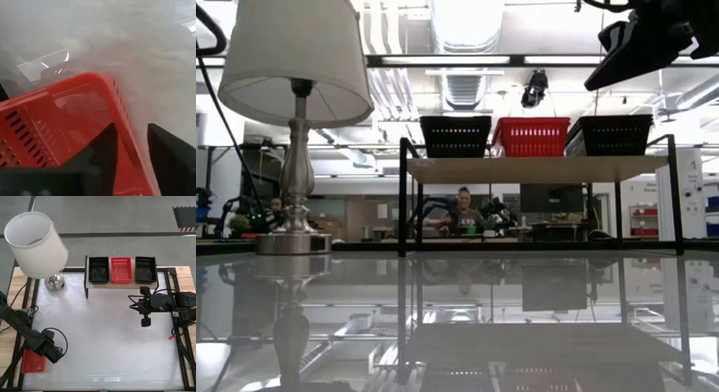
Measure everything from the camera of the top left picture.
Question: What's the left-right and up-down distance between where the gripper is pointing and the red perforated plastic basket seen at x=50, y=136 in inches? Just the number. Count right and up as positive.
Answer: [-3.2, -1.9]

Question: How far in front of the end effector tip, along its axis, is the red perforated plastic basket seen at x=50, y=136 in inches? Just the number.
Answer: 2.7

